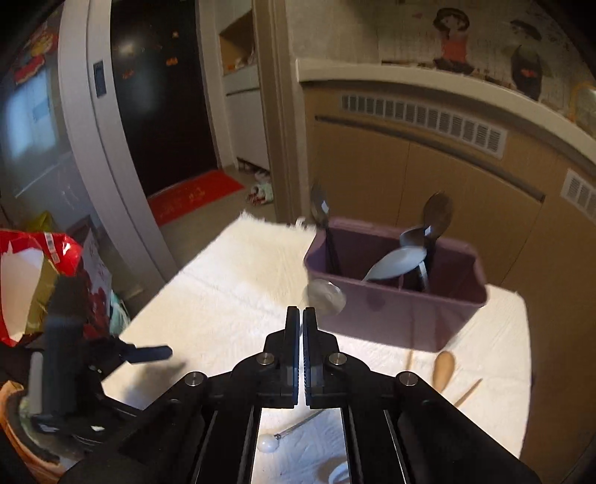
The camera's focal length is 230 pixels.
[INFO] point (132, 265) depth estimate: 74.3 cm
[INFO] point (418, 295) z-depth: 17.3 cm
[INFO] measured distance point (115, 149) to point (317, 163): 84.7 cm
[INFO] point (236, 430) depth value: 4.6 cm
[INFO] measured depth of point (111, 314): 59.0 cm
